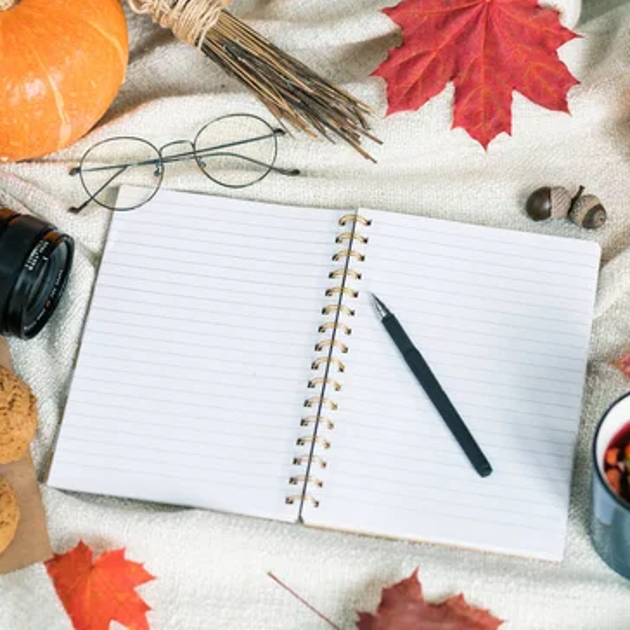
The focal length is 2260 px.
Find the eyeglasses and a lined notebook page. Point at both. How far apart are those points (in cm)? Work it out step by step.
Eyeglasses: pixel (208, 149), depth ≈ 141.5 cm
Lined notebook page: pixel (485, 372), depth ≈ 131.8 cm
Offset in the image plane ≈ 21.5 cm
Depth offset = 141.5 - 131.8 = 9.7 cm
Distance = √(offset in the image plane² + depth offset²) = √(21.5² + 9.7²) = 23.6 cm
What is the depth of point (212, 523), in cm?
128.5
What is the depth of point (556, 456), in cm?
129.6
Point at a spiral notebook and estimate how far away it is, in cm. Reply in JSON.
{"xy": [324, 376], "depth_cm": 131.8}
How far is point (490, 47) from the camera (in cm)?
138.7
